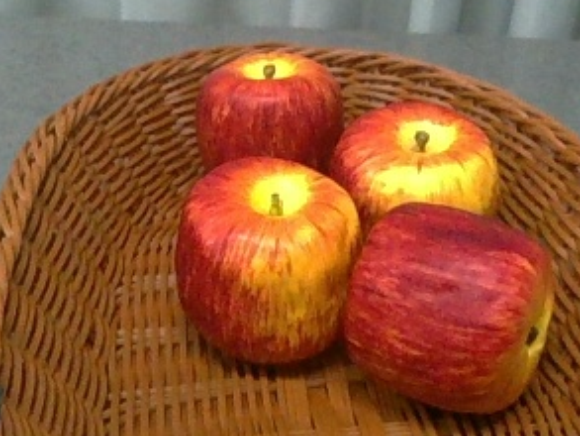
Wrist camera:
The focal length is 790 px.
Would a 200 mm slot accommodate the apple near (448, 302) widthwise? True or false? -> true
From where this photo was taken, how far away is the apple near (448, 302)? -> 242 mm
